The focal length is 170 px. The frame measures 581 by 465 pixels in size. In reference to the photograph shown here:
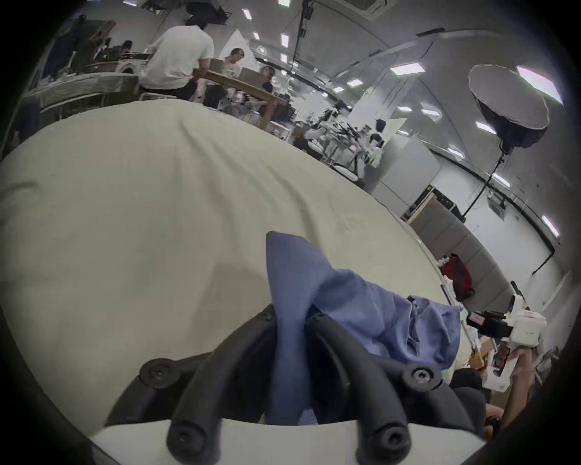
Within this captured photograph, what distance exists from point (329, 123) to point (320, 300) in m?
3.793

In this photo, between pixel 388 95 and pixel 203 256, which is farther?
pixel 388 95

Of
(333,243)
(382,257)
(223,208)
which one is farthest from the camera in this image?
(382,257)

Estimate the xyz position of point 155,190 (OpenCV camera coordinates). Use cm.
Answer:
(-17.0, -5.3, 16.9)

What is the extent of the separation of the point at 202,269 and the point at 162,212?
0.277 feet

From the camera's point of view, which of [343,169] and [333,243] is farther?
[343,169]

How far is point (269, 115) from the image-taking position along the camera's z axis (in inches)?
57.26

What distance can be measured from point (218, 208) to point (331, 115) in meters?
3.707

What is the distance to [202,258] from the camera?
0.491 ft

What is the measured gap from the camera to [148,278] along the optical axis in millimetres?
105

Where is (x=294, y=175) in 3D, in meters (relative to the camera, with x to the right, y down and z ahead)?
(0.010, -0.166, 0.480)

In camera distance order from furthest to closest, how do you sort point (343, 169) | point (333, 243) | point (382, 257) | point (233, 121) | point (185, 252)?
point (343, 169) → point (233, 121) → point (382, 257) → point (333, 243) → point (185, 252)

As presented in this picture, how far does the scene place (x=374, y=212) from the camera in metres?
0.737

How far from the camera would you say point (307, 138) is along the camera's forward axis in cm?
336.8

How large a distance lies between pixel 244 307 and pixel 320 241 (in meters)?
0.177

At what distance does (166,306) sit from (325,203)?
402mm

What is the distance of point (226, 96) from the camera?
192.6 centimetres

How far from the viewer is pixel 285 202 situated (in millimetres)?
319

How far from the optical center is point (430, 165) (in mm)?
2540

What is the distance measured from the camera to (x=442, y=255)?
925 mm

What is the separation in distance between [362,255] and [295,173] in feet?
1.031

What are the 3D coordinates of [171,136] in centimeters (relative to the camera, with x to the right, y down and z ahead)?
(-27.0, -21.7, 28.8)
